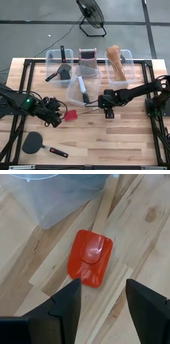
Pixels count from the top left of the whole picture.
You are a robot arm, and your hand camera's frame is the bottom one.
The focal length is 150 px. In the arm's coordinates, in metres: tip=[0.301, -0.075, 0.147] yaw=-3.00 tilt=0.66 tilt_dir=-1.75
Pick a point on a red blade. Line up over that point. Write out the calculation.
Red blade: pixel (90, 258)
Going straight down, the gripper lands at: (75, 295)
Gap right in the picture ≈ 0.020 m
Gap up in the picture ≈ 0.057 m
Picture right, in the arm's axes = (cos(yaw), sin(yaw)) = (cos(-3.00), sin(-3.00)) = (-0.990, -0.141)
Picture up, in the arm's axes = (-sin(yaw), cos(yaw)) = (0.141, -0.990)
Move = gap right * picture right + gap up * picture up = 0.020 * (-0.990, -0.141) + 0.057 * (0.141, -0.990) = (-0.012, -0.059) m
Goal = tip + move = (0.301, -0.075) + (-0.012, -0.059) = (0.289, -0.134) m
Length of the move = sqrt((-0.012)^2 + (-0.059)^2) = 0.060 m
Lined up to begin with (within 0.02 m)? 0.060 >= 0.02, so no
